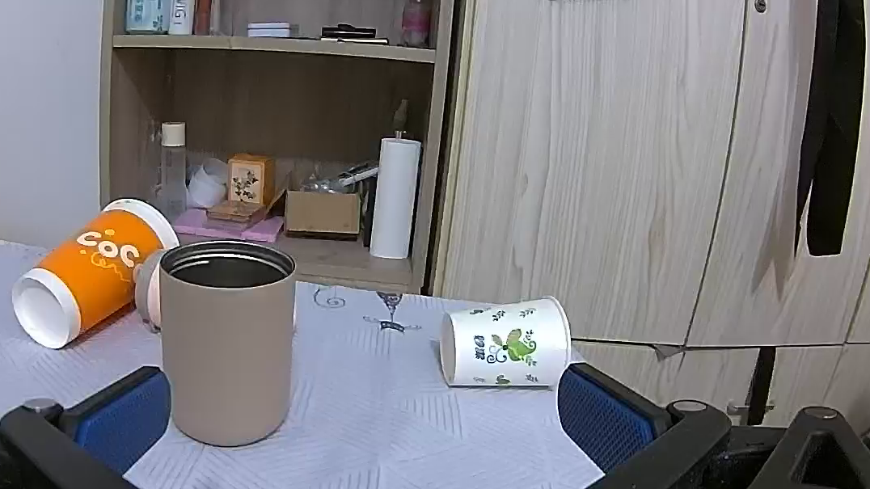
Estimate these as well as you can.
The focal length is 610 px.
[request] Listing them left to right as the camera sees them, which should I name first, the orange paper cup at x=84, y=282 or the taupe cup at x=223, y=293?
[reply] the orange paper cup
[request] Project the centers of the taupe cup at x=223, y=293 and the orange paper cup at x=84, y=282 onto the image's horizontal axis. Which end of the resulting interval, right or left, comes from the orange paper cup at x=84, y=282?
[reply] left
